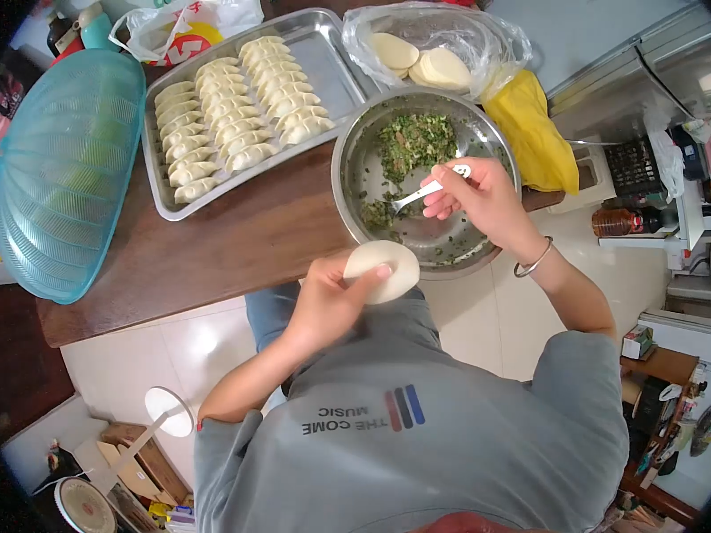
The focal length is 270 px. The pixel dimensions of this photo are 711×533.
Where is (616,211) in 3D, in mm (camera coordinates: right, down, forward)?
(1387, -279, 932)

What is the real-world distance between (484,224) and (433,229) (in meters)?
0.107

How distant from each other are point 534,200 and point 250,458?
52.5 centimetres

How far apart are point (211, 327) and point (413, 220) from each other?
1123mm

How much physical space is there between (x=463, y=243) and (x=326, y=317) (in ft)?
0.703

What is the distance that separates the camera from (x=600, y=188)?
74.0 centimetres

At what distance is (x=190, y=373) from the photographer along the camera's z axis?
1.083m

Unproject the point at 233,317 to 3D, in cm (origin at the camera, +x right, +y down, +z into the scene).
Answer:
(-56.8, 23.9, 116.3)

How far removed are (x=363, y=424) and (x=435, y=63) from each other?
0.466 metres

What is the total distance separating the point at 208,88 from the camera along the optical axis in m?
0.292

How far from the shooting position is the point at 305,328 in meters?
0.260

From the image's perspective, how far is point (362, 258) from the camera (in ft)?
0.849

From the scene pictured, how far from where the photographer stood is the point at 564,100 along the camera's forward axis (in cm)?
30.9

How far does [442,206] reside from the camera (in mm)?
276

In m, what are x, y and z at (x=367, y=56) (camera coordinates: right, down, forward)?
(0.011, -0.265, 0.270)

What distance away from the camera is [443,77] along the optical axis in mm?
317

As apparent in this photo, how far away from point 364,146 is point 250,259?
20.4cm

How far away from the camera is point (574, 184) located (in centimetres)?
33.1
